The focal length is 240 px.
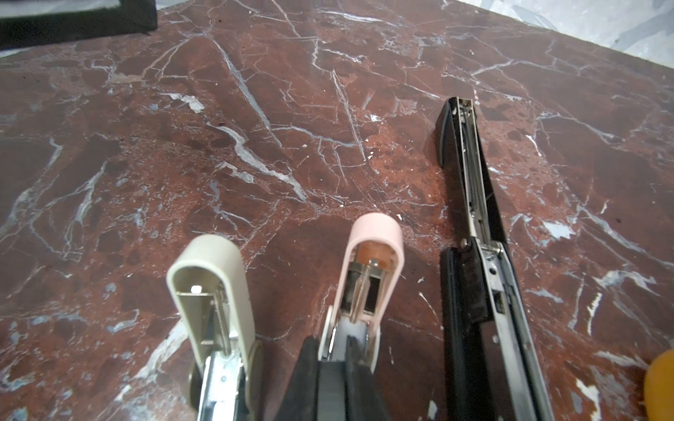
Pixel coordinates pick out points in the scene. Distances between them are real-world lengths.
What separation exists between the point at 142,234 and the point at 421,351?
0.633 feet

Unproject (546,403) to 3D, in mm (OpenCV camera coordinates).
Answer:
(91, 75, 99)

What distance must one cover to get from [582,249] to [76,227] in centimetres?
36.0

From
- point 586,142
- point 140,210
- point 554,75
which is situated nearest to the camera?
point 140,210

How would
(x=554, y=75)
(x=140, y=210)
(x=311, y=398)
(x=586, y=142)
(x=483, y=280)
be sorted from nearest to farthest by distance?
(x=311, y=398) → (x=483, y=280) → (x=140, y=210) → (x=586, y=142) → (x=554, y=75)

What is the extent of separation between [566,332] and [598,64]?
1.238 feet

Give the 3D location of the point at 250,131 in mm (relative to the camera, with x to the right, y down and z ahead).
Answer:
(-73, -71, 222)

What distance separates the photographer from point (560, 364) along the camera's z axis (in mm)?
133

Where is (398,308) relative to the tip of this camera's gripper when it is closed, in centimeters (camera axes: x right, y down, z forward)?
(4.4, 0.5, 5.1)

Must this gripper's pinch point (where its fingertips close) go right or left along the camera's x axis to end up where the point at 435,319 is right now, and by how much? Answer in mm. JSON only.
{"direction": "right", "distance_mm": 66}

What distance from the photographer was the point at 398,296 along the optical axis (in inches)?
5.87

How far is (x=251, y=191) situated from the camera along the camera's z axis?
18.7 cm

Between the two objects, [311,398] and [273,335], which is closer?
[311,398]

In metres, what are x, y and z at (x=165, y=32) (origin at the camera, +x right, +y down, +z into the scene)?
(-0.216, -0.223, 0.315)

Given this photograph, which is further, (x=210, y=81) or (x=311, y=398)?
(x=210, y=81)

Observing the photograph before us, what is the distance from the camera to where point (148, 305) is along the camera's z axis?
0.141 meters

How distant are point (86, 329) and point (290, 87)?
24.7 cm

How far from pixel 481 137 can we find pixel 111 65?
0.407 m

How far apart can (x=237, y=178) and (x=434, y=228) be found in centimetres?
15.8

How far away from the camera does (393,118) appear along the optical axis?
0.241 m

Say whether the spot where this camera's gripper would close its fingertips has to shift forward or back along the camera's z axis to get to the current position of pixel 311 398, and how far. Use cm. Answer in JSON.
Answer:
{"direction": "back", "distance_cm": 3.0}

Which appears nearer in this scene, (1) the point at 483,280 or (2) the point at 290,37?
(1) the point at 483,280

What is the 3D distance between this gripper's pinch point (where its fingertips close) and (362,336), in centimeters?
1.8

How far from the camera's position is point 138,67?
269 mm

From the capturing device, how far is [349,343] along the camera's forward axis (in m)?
0.087

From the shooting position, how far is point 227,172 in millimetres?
196

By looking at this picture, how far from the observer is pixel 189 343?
0.433 ft
